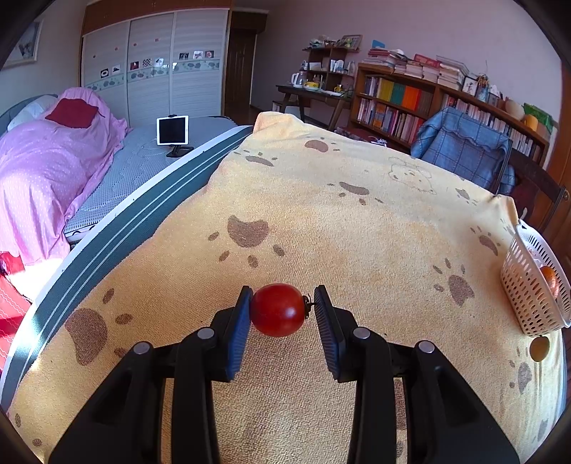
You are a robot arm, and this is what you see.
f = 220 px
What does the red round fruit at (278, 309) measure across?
1.2 inches
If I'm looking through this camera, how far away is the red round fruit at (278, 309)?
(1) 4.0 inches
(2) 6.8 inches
1
